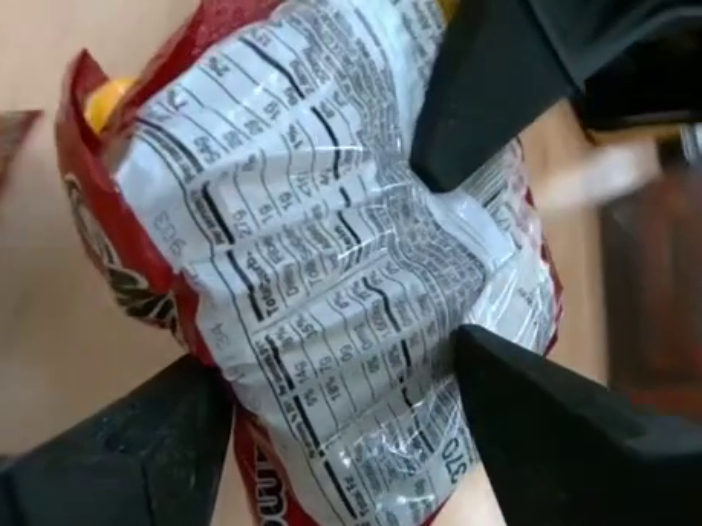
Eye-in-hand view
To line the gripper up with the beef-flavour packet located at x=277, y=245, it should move 1 centimeter to the left and 3 centimeters up.
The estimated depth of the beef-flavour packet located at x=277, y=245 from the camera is 9 centimeters.
